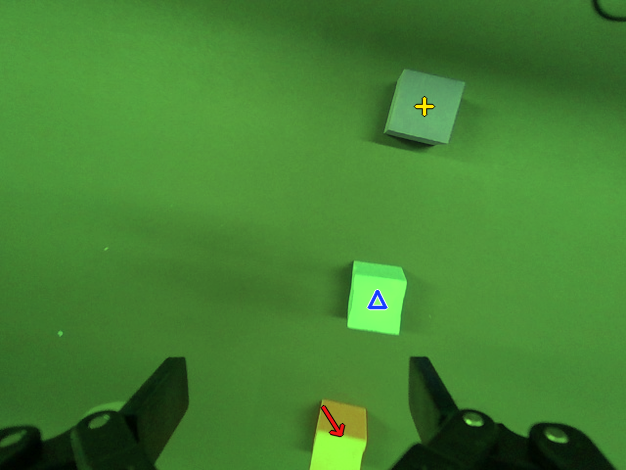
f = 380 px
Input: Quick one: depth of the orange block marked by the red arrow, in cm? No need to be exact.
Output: around 45cm
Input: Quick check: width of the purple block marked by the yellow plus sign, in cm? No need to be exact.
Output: around 6cm
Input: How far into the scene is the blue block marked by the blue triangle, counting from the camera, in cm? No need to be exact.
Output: around 40cm
